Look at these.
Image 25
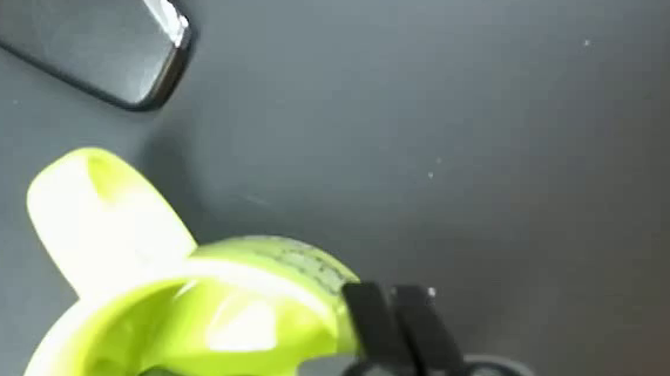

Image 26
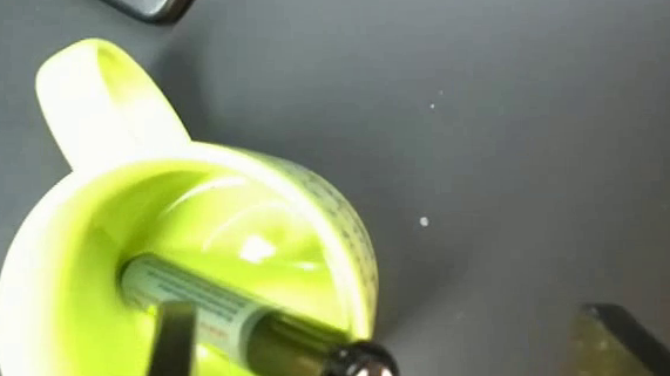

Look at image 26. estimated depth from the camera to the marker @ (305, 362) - 18 centimeters
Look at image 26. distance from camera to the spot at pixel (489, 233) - 28 centimeters
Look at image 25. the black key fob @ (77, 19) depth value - 26 centimeters
